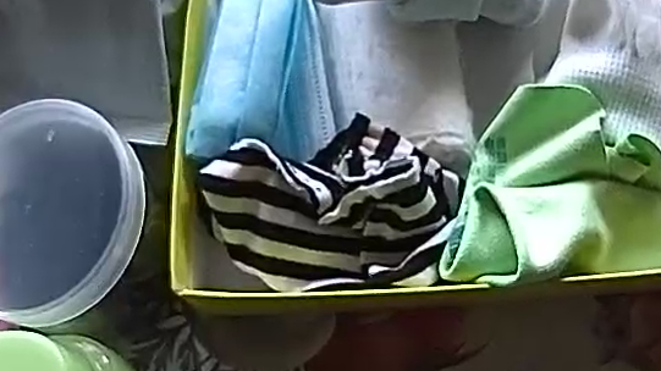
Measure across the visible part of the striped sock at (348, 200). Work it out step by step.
Physical size ~ 8.0 cm
Endpoints: (202, 206), (461, 197)
Size in the image = sqrt((461 - 202)**2 + (206 - 197)**2) = 259 px
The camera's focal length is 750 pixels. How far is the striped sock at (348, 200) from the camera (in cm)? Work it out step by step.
Distance from the camera = focal length * physical size / size in the image = 750 * 8.0 / 259 = 23.2 cm
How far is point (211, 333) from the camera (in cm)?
25.4
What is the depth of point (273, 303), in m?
0.22
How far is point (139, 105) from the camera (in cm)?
25.4
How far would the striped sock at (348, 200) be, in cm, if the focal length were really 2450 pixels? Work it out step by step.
Distance from the camera = focal length * physical size / size in the image = 2450 * 8.0 / 259 = 75.7 cm
